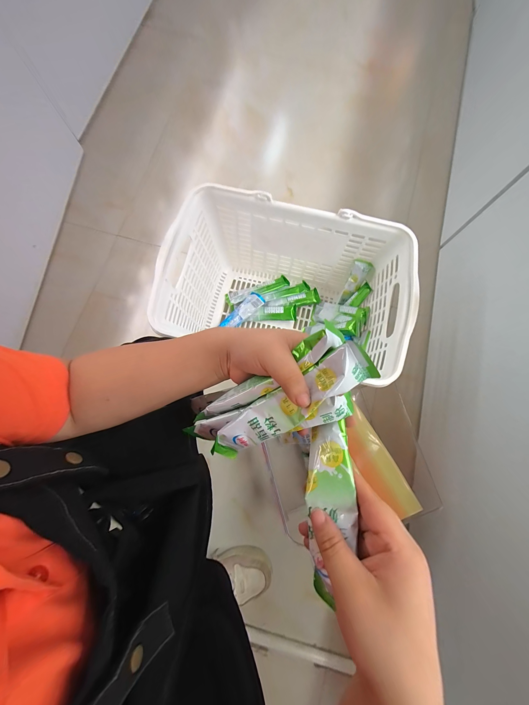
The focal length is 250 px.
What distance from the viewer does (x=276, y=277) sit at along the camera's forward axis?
0.669 meters

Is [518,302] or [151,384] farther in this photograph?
[518,302]

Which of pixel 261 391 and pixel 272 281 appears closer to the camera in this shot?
pixel 261 391

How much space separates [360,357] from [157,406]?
0.216 meters

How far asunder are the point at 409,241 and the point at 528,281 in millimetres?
214

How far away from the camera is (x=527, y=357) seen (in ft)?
1.377

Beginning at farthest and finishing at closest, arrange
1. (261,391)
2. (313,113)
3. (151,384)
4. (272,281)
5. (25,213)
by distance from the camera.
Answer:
(313,113)
(25,213)
(272,281)
(151,384)
(261,391)

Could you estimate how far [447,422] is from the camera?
530 mm

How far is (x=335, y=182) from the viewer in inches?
34.09

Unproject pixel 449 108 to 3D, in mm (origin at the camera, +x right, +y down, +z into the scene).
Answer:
(549, -725, 750)

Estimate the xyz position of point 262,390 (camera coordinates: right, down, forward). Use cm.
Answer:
(-0.2, 3.4, 22.5)

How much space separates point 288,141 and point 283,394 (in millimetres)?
1166

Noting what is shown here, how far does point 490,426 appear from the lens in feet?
1.455

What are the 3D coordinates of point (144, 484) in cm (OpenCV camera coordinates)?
(-16.0, 17.6, 33.6)

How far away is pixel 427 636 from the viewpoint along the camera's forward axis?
14.4cm

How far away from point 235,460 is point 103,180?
0.907 m

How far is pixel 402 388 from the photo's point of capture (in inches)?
26.08

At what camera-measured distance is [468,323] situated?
0.553 meters

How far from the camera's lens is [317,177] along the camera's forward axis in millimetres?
889

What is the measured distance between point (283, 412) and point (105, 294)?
67.4 centimetres

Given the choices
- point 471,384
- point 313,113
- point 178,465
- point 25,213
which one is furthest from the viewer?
point 313,113

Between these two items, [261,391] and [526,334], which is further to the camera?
[526,334]

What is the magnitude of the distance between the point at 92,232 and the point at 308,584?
1.037 m
